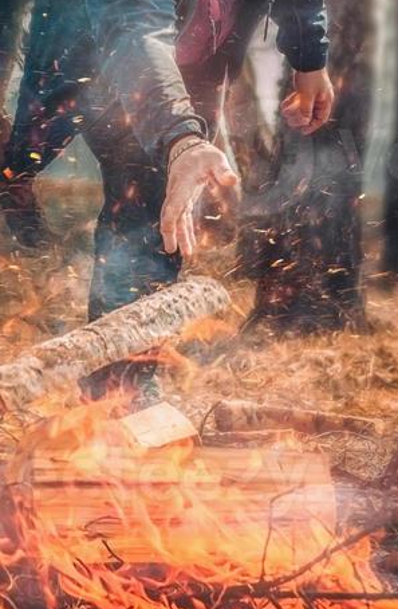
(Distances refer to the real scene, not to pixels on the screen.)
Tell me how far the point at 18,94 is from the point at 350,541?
7.10ft

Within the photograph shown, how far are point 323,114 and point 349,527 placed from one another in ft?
5.61

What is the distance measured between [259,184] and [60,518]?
168 cm

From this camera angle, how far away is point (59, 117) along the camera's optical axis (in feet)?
12.7

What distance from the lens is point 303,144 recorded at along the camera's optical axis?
411cm

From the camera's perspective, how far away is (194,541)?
3161 mm

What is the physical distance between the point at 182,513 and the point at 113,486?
0.78 feet

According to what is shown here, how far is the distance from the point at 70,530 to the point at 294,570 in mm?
713

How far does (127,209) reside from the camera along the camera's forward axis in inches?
154

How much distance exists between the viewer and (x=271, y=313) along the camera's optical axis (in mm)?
4340

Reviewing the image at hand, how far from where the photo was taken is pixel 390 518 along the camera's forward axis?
3.48 meters

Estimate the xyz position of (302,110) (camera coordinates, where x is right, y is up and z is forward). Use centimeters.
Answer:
(44, 83, 407)

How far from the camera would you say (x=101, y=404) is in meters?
3.84

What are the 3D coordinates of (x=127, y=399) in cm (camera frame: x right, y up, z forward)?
(-29, -38, 394)

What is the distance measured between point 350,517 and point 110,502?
87 centimetres

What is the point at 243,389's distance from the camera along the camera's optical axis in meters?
4.28

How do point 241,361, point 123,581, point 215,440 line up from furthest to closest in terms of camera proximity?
point 241,361 > point 215,440 > point 123,581

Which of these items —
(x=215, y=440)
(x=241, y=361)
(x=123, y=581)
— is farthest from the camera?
(x=241, y=361)

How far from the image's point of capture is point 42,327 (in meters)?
4.06

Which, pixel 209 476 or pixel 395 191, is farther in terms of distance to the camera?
pixel 395 191

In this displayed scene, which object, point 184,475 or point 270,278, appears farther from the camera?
point 270,278

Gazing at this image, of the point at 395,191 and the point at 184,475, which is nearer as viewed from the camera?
the point at 184,475

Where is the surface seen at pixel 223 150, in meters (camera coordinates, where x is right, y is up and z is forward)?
(0.10, 0.65, 3.99)
